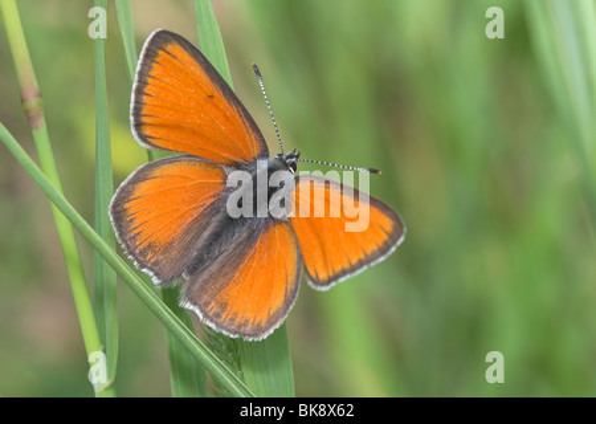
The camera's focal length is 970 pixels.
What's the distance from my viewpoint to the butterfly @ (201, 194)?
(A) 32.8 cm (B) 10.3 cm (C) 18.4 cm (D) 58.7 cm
B

